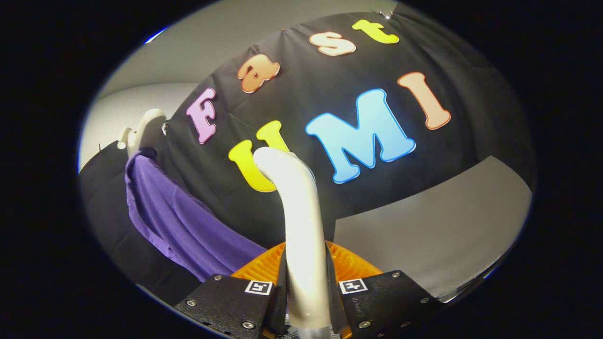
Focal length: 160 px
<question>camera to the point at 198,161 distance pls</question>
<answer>The point at 198,161 is at a depth of 30.3 in.</answer>
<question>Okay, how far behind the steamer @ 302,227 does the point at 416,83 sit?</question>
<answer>Along the depth axis, the point at 416,83 lies beyond the steamer @ 302,227 by 10.5 in.</answer>
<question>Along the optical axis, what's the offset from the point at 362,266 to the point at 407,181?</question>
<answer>With the point at 362,266 set to zero depth, the point at 407,181 sits at 16.5 in.</answer>
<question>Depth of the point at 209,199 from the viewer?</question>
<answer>From the lens, the point at 209,199 is about 31.1 in away.</answer>
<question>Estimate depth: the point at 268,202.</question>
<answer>The camera sees the point at 268,202 at a depth of 27.8 in.</answer>
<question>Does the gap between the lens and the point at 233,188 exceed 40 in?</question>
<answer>nope</answer>
